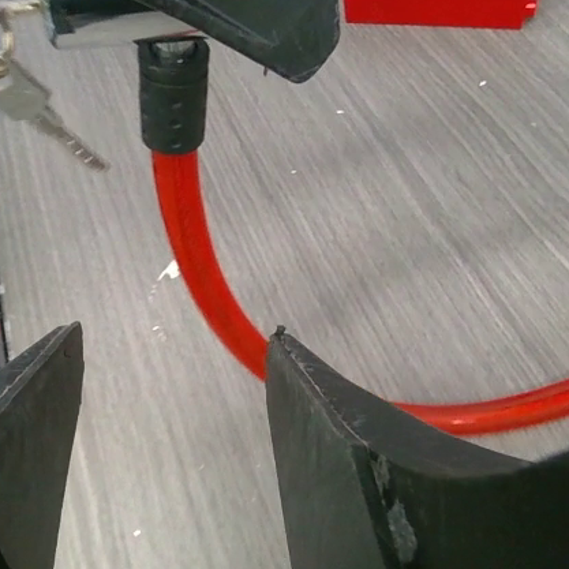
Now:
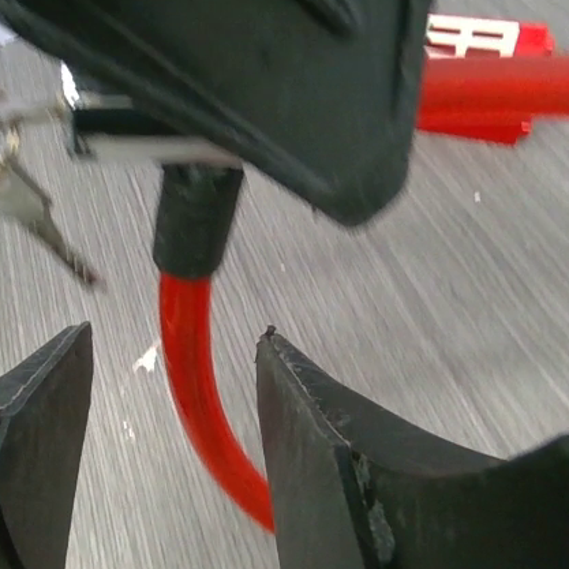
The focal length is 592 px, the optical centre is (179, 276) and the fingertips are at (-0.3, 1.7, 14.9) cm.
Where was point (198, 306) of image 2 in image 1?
[189, 179]
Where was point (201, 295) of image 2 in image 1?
[190, 169]
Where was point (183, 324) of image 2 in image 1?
[180, 204]
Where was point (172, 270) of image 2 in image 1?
[160, 148]
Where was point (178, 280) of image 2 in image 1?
[167, 157]
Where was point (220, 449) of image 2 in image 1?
[241, 340]
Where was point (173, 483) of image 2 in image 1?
[202, 374]
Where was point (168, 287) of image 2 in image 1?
[159, 165]
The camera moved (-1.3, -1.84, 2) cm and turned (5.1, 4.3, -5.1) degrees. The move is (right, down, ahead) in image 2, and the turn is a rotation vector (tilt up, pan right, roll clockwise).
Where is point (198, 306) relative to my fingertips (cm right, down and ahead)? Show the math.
In image 1: (189, 179)
Lens distortion: small
Corrected for the turn = (189, 179) rotated by (-5.1, -4.3, 5.1) degrees = (151, 232)
Parallax in y = 232 - 306 = -74 px
Pixels from centre = 232 - 276 = -44 px
Depth = (focal length × move down - pixels from centre × move ahead) / parallax = (592 × (-1.84) - (-44) × 2) / (-74) = (-1089.28 - (-88)) / (-74) = -1001.28 / (-74) = 13.5 cm
Right of the camera = (x - centre x) × depth / focal length = (198 - 179) × 13.5 / 592 = 0.4 cm
Down from the camera = (y - centre y) × depth / focal length = (306 - 276) × 13.5 / 592 = 0.7 cm
Offset = (right, down, depth) - fingertips = (0.4, 0.7, 13.5) - (-0.3, 1.7, 14.9) = (0.7, -1.0, -1.4) cm
If I closed now, would that point be between the fingertips? maybe
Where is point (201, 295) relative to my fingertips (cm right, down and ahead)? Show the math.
In image 1: (190, 169)
Lens distortion: small
Corrected for the turn = (190, 169) rotated by (-5.1, -4.3, 5.1) degrees = (153, 222)
Parallax in y = 222 - 295 = -73 px
Pixels from centre = 222 - 276 = -54 px
Depth = (focal length × move down - pixels from centre × move ahead) / parallax = (592 × (-1.84) - (-54) × 2) / (-73) = (-1089.28 - (-108)) / (-73) = -981.28 / (-73) = 13.4 cm
Right of the camera = (x - centre x) × depth / focal length = (201 - 179) × 13.4 / 592 = 0.5 cm
Down from the camera = (y - centre y) × depth / focal length = (295 - 276) × 13.4 / 592 = 0.4 cm
Offset = (right, down, depth) - fingertips = (0.5, 0.4, 13.4) - (-0.3, 1.7, 14.9) = (0.8, -1.3, -1.5) cm
If I closed now, would that point be between the fingertips? no
